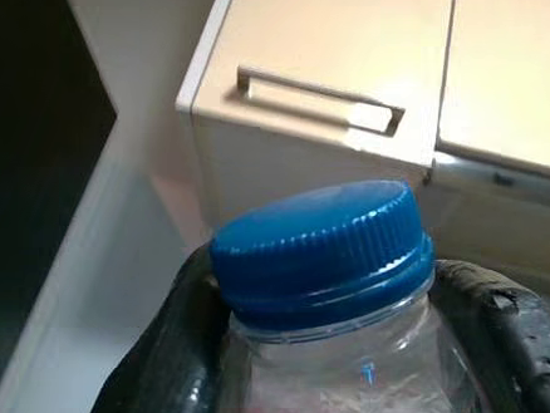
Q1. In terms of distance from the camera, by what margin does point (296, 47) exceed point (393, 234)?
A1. ~515 millimetres

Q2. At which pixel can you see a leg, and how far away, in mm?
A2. This photo doesn't show any leg.

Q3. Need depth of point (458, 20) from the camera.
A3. ~610 millimetres

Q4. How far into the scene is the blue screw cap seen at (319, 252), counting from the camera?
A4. ~62 millimetres

